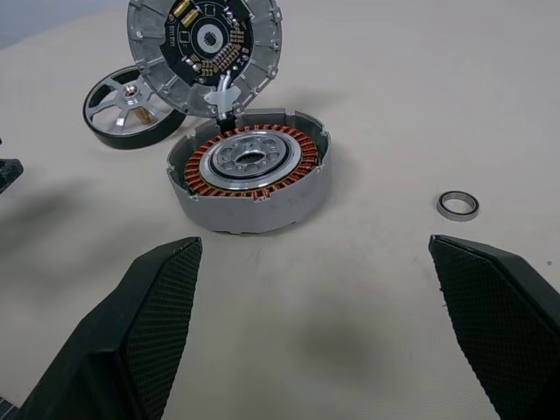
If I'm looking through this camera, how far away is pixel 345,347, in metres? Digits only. 0.131
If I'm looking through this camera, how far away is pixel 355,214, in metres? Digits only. 0.189
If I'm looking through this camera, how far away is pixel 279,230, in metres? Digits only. 0.187
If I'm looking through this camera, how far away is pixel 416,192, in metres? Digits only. 0.193
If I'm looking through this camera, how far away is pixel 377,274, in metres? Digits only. 0.159
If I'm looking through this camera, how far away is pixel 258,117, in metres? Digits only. 0.229
